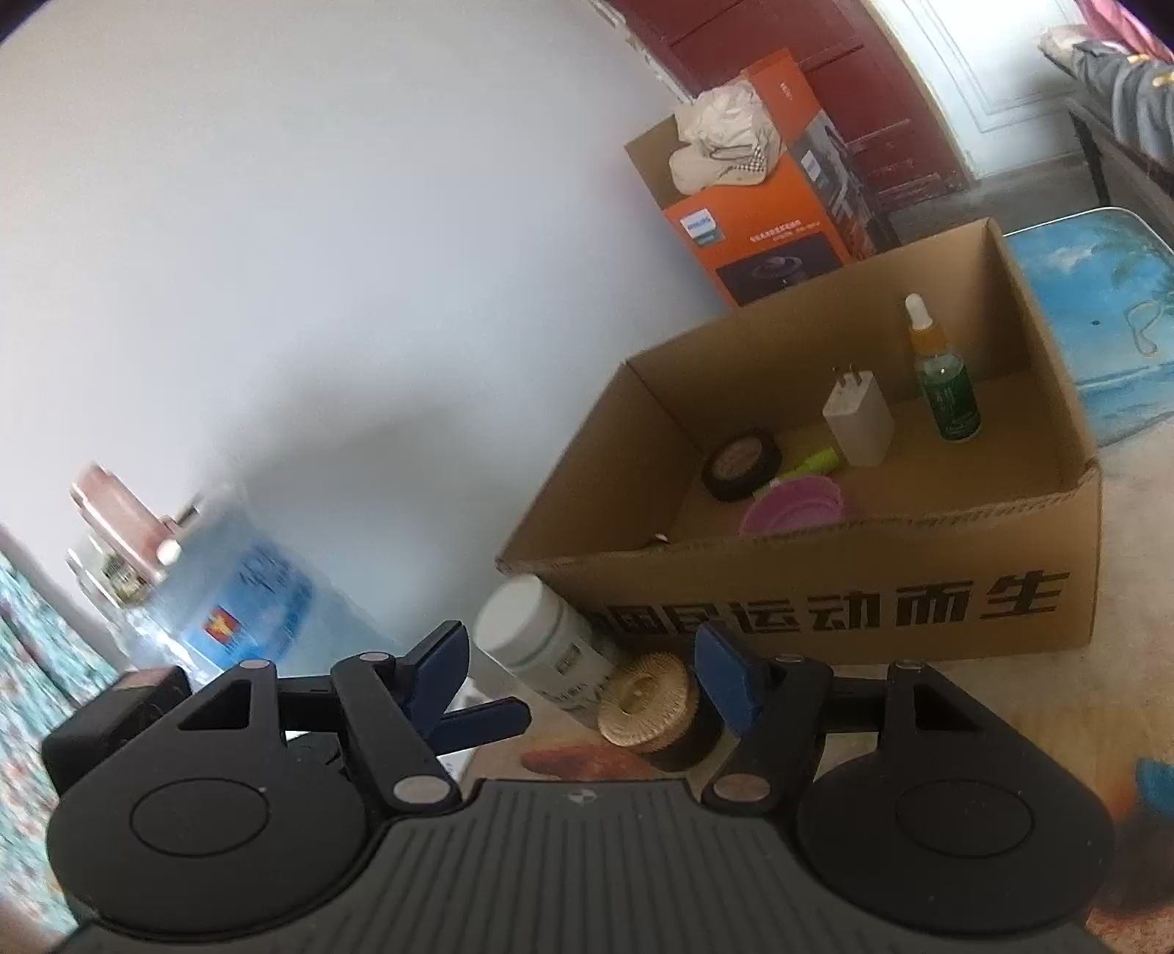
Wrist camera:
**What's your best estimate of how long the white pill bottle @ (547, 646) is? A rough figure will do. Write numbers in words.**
eight centimetres

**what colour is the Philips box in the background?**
mostly orange

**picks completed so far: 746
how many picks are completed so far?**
746 picks

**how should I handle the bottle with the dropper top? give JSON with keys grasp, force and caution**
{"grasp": "around the body, below the dropper cap", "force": "gentle", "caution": "keep it upright and don't squeeze the rubber bulb, it may be glass"}

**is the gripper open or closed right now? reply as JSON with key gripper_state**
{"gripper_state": "open"}

